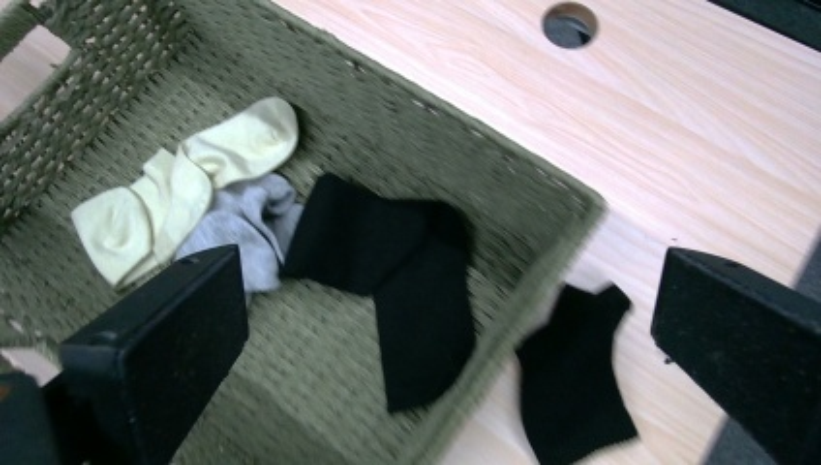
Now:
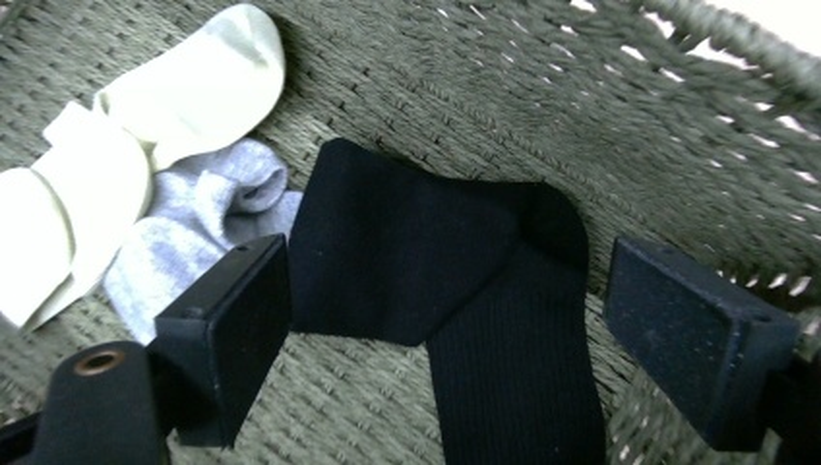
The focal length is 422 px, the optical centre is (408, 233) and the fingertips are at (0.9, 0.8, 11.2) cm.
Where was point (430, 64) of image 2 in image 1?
[381, 136]
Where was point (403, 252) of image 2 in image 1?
[361, 240]
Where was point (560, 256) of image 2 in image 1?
[452, 243]
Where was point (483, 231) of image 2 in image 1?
[406, 227]
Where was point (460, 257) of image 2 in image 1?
[393, 242]
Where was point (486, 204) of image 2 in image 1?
[409, 213]
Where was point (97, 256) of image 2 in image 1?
[172, 238]
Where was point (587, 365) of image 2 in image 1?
[468, 309]
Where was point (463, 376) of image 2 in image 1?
[394, 314]
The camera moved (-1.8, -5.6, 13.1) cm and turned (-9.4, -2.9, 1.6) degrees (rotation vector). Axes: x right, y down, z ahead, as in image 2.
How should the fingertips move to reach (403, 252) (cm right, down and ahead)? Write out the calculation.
Match in image 1: (361, 240)
Lens distortion: small
Without the rotation = (361, 240) rotated by (9.4, 2.9, -1.6) degrees = (381, 171)
Shift in y = 171 - 252 = -81 px
Pixels from centre = 171 - 233 = -62 px
Depth = (focal length × move down - pixels from centre × move ahead) / shift = (422 × (-5.6) - (-62) × 13.1) / (-81) = (-2363.2 - (-812.2)) / (-81) = -1551 / (-81) = 19.1 cm
Right of the camera = (x - centre x) × depth / focal length = (403 - 408) × 19.1 / 422 = -0.2 cm
Down from the camera = (y - centre y) × depth / focal length = (252 - 233) × 19.1 / 422 = 0.9 cm
Offset = (right, down, depth) - fingertips = (-0.2, 0.9, 19.1) - (0.9, 0.8, 11.2) = (-1.1, 0.1, 7.9) cm
Between the fingers? no
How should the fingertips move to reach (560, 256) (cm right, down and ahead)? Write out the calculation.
Match in image 1: (452, 243)
Lens distortion: small
Without the rotation = (452, 243) rotated by (9.4, 2.9, -1.6) degrees = (474, 172)
Shift in x = 474 - 560 = -86 px
Pixels from centre = 474 - 408 = 66 px
Depth = (focal length × move right - pixels from centre × move ahead) / shift = (422 × (-1.8) - 66 × 13.1) / (-86) = (-759.6 - 864.6) / (-86) = -1624.2 / (-86) = 18.9 cm
Right of the camera = (x - centre x) × depth / focal length = (560 - 408) × 18.9 / 422 = 6.8 cm
Down from the camera = (y - centre y) × depth / focal length = (256 - 233) × 18.9 / 422 = 1.0 cm
Offset = (right, down, depth) - fingertips = (6.8, 1.0, 18.9) - (0.9, 0.8, 11.2) = (5.9, 0.2, 7.7) cm
Between the fingers? no
